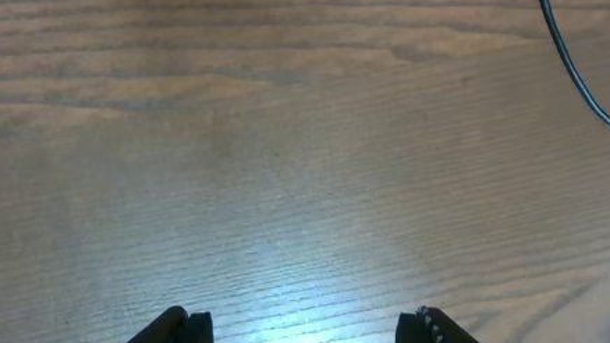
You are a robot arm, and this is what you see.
> Estimate the camera's range to the point at (x=295, y=144). Measure in mm. No need to be exact. Reply in plain English.
It's 283 mm away.
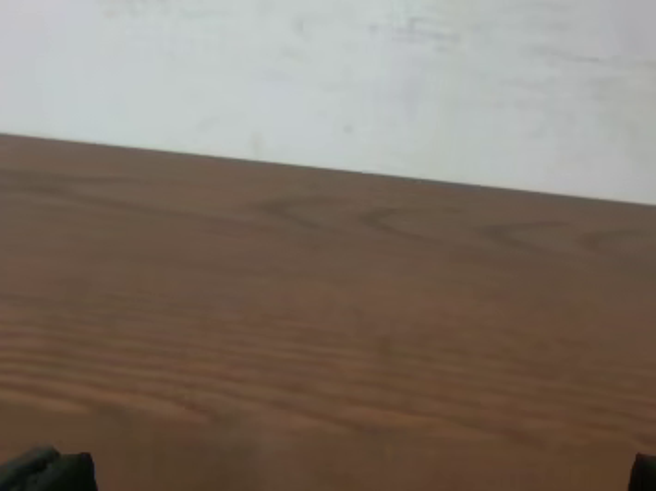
> Estimate the camera's range to the point at (x=331, y=261). Measure in mm. No need to be exact. Reply in plain English.
It's 462 mm away.
